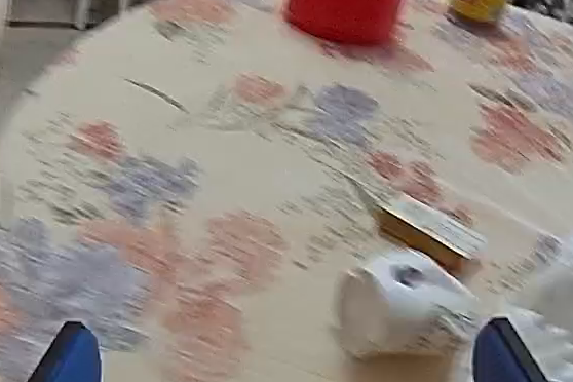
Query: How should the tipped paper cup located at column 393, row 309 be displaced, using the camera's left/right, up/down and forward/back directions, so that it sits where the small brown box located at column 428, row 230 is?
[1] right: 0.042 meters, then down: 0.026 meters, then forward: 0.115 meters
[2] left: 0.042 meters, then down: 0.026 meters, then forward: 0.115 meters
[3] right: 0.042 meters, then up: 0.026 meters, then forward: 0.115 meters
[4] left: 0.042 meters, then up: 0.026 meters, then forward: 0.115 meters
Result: [3] right: 0.042 meters, then up: 0.026 meters, then forward: 0.115 meters
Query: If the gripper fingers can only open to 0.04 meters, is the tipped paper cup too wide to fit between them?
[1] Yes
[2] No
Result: [1] Yes
